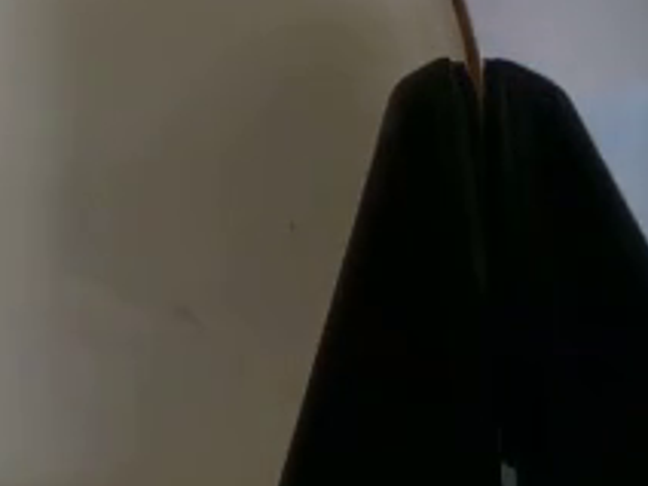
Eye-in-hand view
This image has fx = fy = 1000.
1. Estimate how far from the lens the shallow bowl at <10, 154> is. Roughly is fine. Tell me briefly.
Close to 19 cm.
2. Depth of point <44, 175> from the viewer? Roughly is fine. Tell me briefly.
About 19 cm from the camera.
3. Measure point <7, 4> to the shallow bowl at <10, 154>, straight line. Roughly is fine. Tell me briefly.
3 cm or so.
